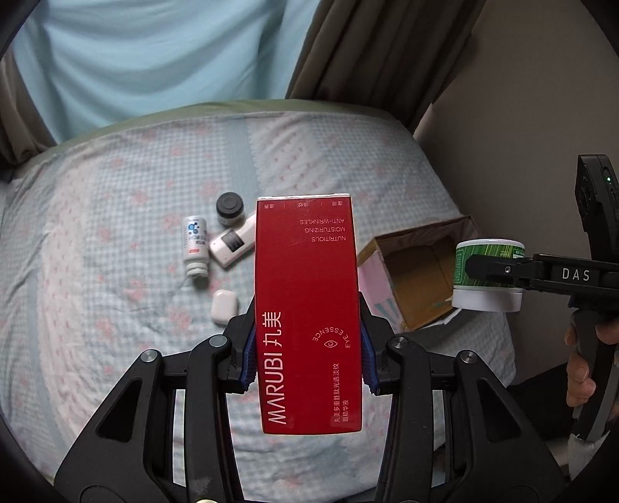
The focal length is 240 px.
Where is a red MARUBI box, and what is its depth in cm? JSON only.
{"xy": [308, 331], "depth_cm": 8.3}
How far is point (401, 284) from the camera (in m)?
0.472
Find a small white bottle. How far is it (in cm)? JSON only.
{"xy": [194, 226], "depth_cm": 38.7}
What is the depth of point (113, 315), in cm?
30.6
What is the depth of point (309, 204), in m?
0.095
